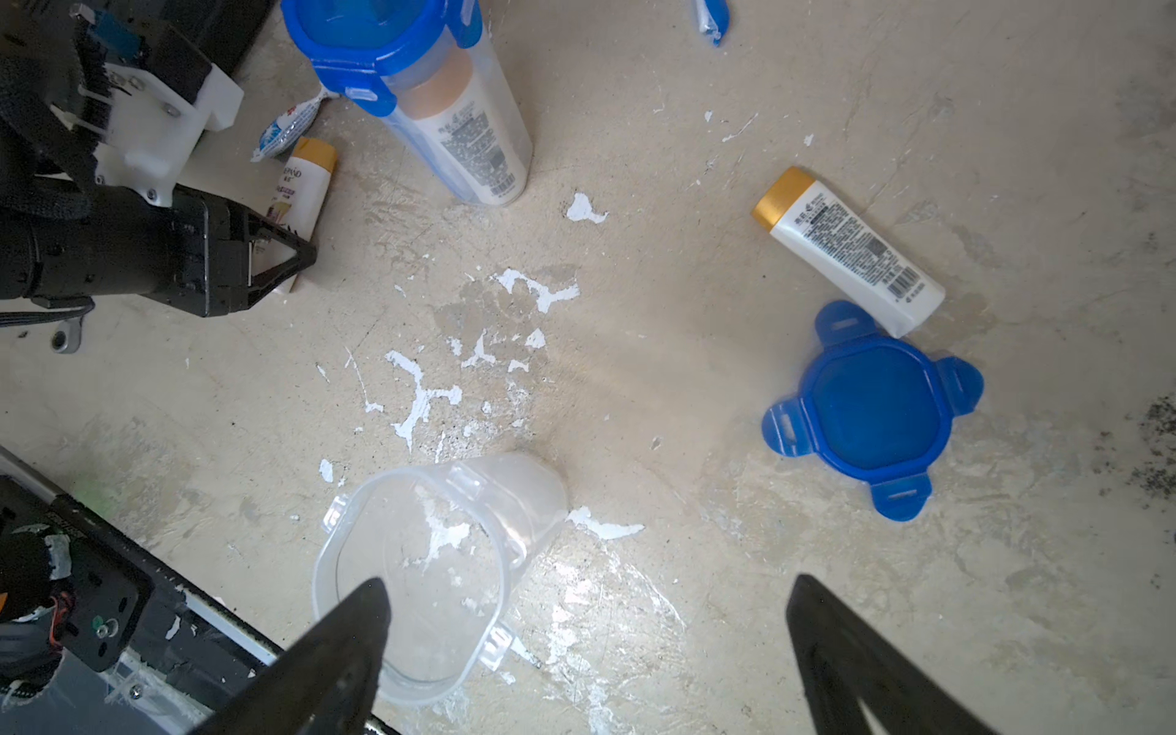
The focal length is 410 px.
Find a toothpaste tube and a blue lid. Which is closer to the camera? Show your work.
Toothpaste tube: pixel (291, 124), depth ≈ 34.3 cm
Blue lid: pixel (876, 404), depth ≈ 26.0 cm
Depths: 26.0 < 34.3
Answer: blue lid
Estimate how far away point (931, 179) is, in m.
0.27
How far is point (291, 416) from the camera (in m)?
0.33
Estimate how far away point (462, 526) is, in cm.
30.2
